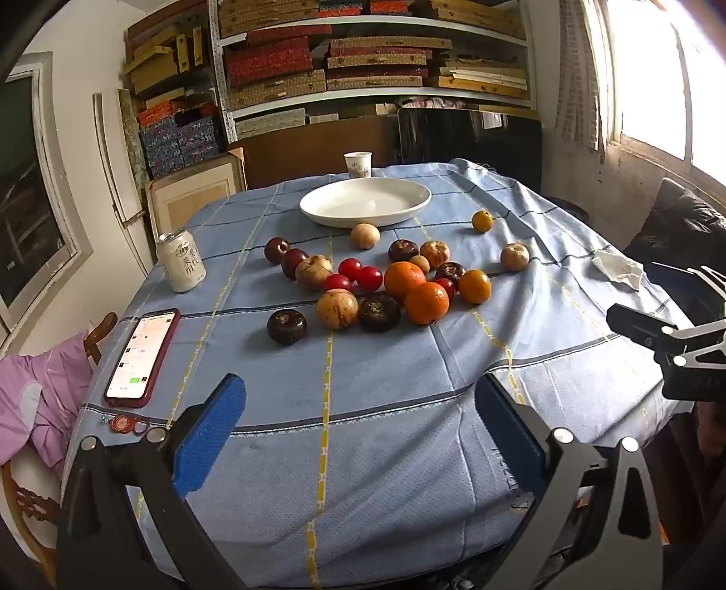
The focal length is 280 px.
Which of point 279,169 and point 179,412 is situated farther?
point 279,169

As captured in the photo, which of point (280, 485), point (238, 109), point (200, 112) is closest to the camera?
point (280, 485)

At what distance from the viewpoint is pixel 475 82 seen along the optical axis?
114.5 cm

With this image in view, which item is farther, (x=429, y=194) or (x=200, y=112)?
(x=200, y=112)

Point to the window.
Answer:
(654, 77)

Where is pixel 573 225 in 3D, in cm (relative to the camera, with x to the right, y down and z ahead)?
(43.2, -14.8, 42.4)

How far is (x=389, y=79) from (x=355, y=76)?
0.18m

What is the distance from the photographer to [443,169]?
0.78 m

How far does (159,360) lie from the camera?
26.3 centimetres

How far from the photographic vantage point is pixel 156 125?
1.10 metres

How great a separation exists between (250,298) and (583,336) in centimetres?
40.6

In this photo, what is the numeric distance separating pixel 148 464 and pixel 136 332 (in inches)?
14.08

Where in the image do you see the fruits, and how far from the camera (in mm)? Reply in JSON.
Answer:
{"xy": [375, 282], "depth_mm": 325}

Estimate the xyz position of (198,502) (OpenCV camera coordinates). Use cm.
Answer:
(-11.8, 15.0, 13.8)

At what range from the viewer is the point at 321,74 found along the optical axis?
3.631ft

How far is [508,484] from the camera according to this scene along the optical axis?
0.413 feet

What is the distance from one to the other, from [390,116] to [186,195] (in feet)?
3.99

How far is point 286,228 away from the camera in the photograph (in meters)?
0.51

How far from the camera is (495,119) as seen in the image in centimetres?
122.5
